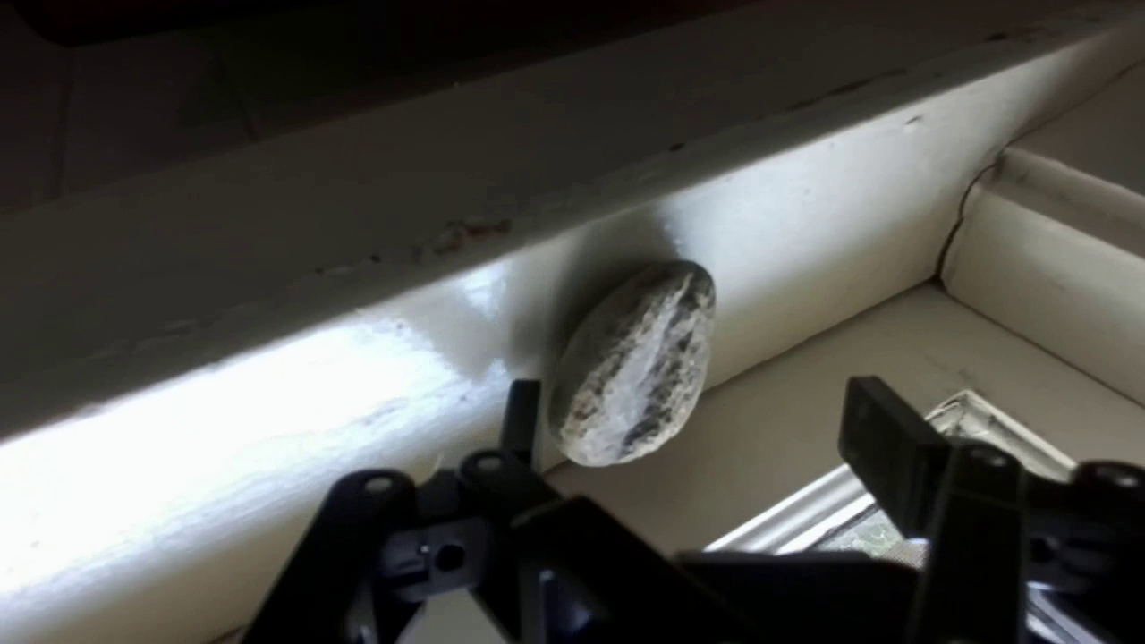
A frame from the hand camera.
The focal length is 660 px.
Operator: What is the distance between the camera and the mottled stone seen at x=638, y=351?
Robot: 14.6 centimetres.
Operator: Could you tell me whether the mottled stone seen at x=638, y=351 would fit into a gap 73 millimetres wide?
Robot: Yes.
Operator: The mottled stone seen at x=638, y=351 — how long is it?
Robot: 5.5 centimetres.
